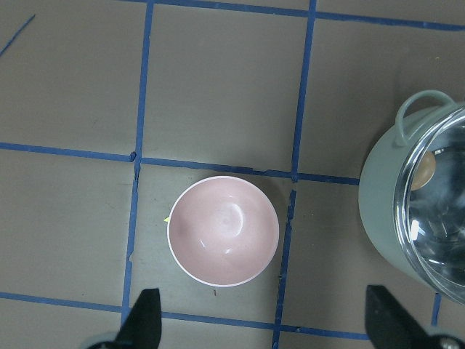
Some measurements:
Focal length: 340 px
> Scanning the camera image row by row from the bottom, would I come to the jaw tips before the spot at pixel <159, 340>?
No
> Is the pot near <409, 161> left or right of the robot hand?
Right
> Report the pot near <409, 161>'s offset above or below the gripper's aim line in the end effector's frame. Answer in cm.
Up: 5.0 cm
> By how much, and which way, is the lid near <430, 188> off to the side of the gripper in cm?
Right: 25.9 cm
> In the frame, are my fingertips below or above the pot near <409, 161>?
Below
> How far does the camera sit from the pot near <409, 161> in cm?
37.9 cm
